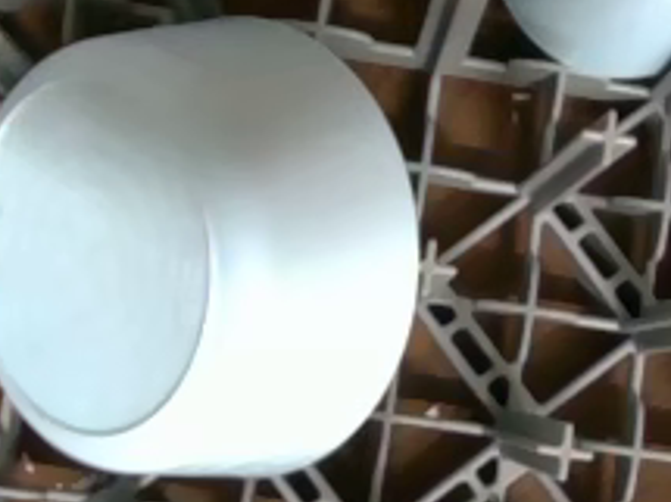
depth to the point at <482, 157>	32.8 centimeters
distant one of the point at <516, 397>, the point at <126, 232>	the point at <516, 397>
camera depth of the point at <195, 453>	22.8 centimeters
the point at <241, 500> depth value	29.8 centimeters
